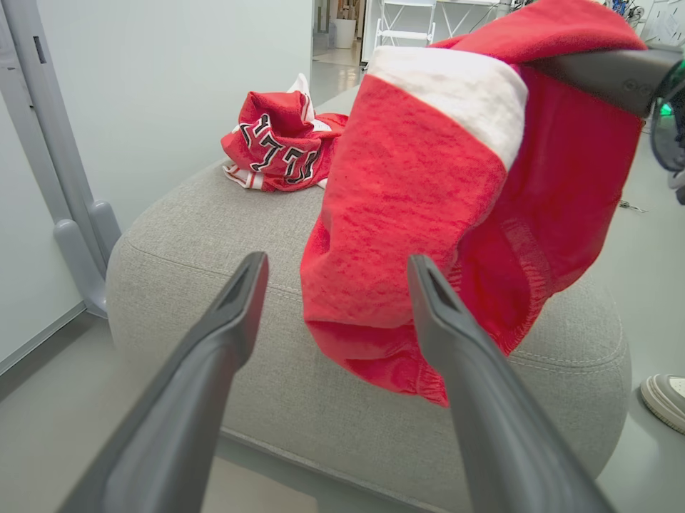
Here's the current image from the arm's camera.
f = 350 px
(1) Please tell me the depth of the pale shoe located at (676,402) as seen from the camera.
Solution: The depth at the pale shoe located at (676,402) is 582 millimeters.
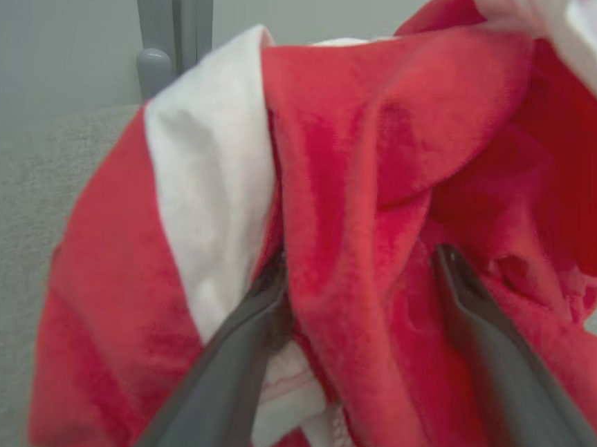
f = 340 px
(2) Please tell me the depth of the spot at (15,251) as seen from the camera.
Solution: The depth at the spot at (15,251) is 144 millimeters.
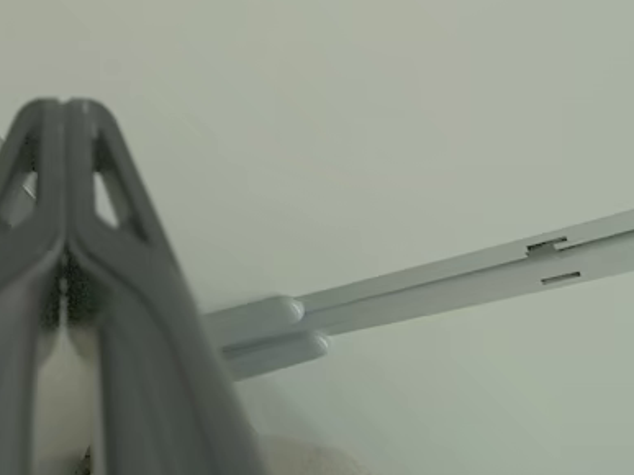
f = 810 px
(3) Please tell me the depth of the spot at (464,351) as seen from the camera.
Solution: The depth at the spot at (464,351) is 953 millimeters.
